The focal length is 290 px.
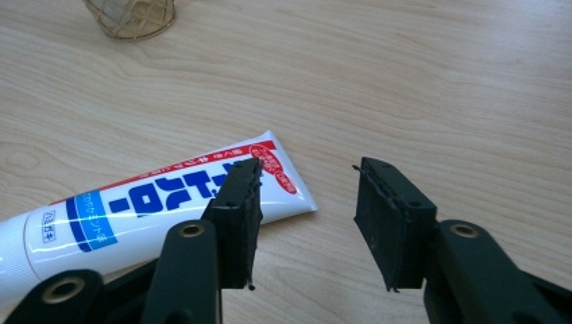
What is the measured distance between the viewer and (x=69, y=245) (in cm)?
12.9

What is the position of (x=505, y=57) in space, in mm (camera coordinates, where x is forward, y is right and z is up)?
(237, 179, 85)

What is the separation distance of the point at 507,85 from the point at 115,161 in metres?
0.286

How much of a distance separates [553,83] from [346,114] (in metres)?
0.162

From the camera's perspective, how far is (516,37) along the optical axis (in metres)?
0.252

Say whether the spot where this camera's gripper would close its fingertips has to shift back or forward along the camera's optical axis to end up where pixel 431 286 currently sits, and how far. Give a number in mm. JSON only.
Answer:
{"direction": "back", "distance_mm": 40}

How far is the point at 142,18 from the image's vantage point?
0.255m

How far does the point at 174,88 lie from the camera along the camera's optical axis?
22.7cm

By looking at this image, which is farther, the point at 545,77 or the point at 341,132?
the point at 545,77

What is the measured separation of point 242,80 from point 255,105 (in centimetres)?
3.1

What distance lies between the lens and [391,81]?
0.225m

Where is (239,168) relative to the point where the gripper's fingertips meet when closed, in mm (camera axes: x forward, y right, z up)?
(-16, -24, 4)

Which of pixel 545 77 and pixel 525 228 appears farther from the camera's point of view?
pixel 545 77

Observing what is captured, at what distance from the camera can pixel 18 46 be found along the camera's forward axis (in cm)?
26.4

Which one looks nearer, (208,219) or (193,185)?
(208,219)

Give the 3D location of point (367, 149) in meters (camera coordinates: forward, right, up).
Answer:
(0.191, 0.053, 0.008)

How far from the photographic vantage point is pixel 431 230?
0.072 metres

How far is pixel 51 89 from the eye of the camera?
0.231 metres

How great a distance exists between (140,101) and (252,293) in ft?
0.535

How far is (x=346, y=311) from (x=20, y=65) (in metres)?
0.317

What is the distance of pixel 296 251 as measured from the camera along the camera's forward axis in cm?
15.5

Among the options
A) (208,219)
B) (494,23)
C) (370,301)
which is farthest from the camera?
(494,23)

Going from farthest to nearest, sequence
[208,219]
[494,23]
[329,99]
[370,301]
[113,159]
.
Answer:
[494,23] → [329,99] → [113,159] → [370,301] → [208,219]

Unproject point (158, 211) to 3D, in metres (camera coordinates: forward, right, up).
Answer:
(0.138, -0.060, -0.023)

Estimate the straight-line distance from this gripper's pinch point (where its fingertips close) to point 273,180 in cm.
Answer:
5.0

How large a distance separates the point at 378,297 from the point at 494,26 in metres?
0.264

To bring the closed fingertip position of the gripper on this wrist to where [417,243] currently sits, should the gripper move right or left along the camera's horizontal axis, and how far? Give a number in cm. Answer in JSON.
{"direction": "right", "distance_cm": 2.4}
